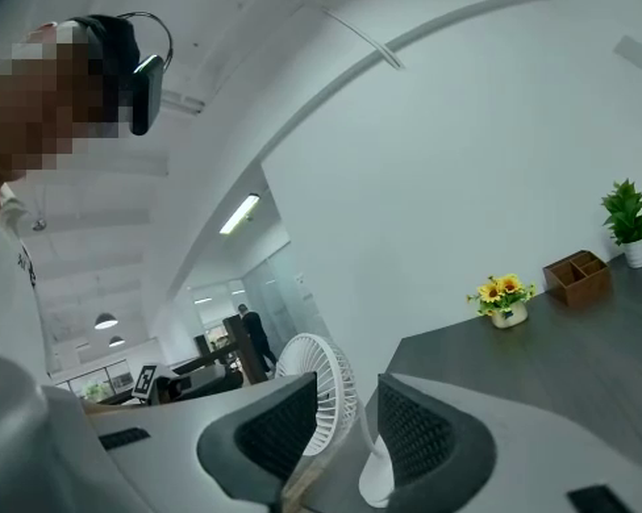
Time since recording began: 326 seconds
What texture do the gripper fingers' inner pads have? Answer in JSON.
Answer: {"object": "gripper finger pads", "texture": "bumpy, grid-like"}
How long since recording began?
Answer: It has been 326 seconds since recording began.
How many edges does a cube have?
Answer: 12 edges
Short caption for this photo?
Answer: Robot gripper at a fan in an office
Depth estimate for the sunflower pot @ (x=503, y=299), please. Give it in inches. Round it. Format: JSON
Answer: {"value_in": 18}
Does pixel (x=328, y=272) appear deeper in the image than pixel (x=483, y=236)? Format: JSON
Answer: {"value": true}
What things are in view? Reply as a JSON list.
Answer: ["white fan", "gripper fingers", "potted yellow flowers", "brown organizer box", "green potted plant", "dark tabletop", "person wearing a headset", "person in dark clothes", "ceiling lights"]
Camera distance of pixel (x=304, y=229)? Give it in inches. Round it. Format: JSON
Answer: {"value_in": 46}
